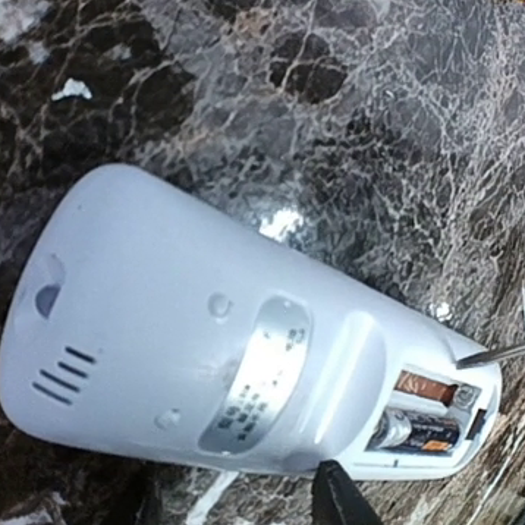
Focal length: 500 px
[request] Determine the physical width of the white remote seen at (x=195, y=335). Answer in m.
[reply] 0.040 meters.
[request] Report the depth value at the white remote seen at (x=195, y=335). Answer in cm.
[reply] 6.8 centimeters.
